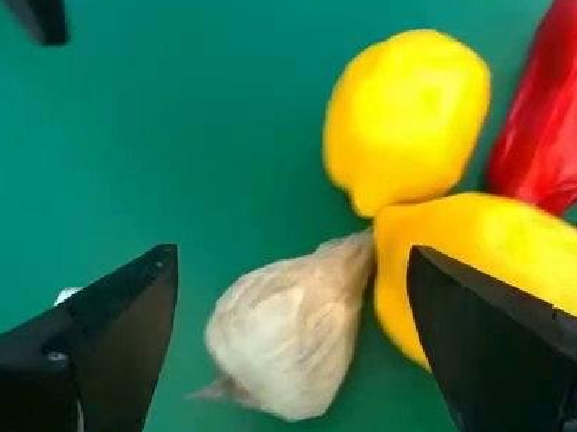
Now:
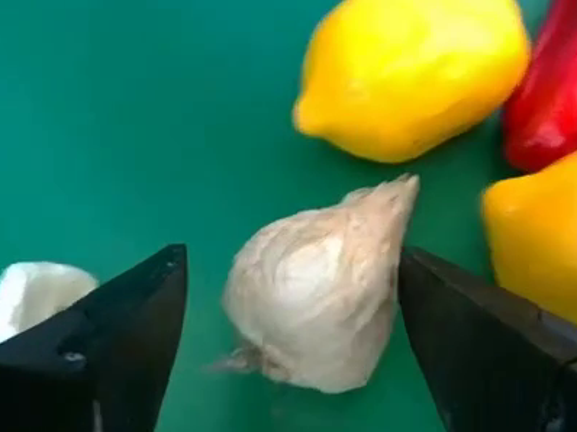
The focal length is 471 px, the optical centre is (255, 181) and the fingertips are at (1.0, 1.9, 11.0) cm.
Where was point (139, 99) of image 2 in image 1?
[164, 139]
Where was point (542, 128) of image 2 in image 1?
[521, 190]
